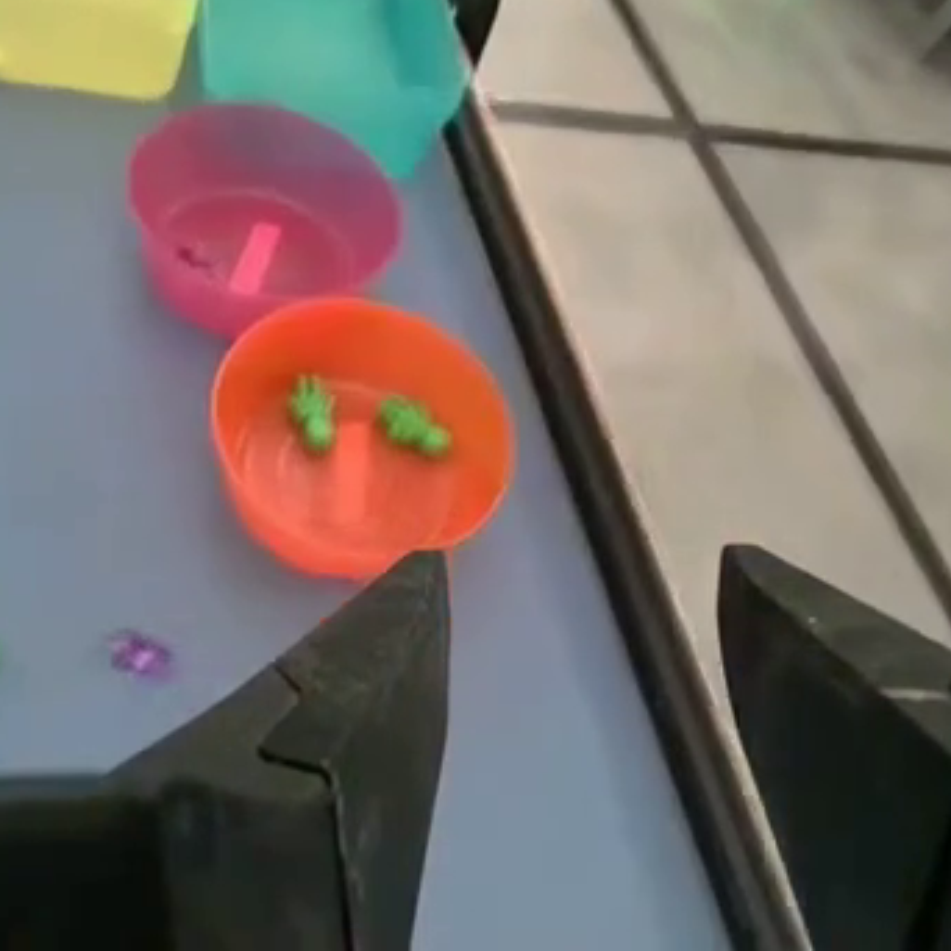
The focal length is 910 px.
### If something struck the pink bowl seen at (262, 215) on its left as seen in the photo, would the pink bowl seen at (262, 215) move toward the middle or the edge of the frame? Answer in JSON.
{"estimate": "the middle"}

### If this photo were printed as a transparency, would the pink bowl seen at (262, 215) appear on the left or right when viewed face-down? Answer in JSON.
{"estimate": "right"}

